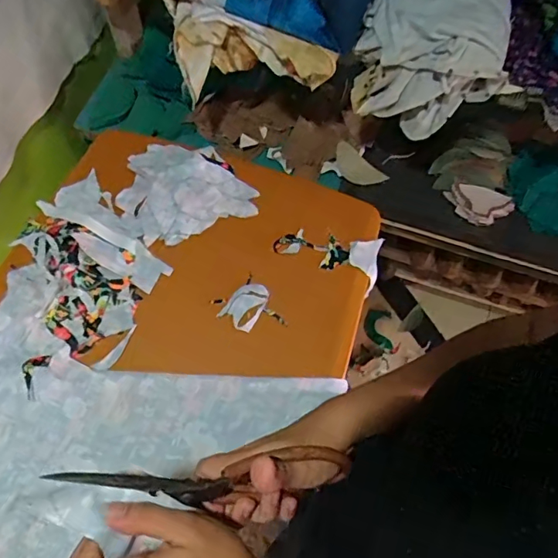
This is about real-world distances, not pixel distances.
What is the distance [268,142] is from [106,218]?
0.35 metres

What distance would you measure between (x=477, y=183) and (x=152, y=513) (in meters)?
0.76

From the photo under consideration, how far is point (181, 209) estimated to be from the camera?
2.355 ft

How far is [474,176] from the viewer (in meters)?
0.86

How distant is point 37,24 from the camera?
866 mm

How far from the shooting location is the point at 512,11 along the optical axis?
63.8 cm

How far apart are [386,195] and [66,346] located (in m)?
0.57

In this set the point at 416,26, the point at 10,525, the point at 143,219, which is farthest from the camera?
the point at 143,219

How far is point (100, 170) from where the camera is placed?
31.73 inches

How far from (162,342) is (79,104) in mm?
581

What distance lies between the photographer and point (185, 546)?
0.989 feet

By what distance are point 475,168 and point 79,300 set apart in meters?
0.68

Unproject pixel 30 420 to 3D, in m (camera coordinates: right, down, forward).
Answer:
(-0.291, 0.166, 0.586)

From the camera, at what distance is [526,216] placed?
33.55 inches

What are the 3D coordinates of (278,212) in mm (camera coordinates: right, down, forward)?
(-1, -98, 728)

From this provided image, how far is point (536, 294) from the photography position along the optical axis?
106.7 cm

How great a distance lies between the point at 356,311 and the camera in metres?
0.74

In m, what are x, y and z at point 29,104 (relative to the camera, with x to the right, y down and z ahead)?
(-0.449, -0.314, 0.885)

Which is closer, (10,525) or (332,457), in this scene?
(332,457)

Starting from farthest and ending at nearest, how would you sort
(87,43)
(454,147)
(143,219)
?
(87,43) > (454,147) > (143,219)

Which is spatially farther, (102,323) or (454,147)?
(454,147)

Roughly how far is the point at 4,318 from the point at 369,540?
52.8 cm

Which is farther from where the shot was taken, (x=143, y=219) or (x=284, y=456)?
(x=143, y=219)
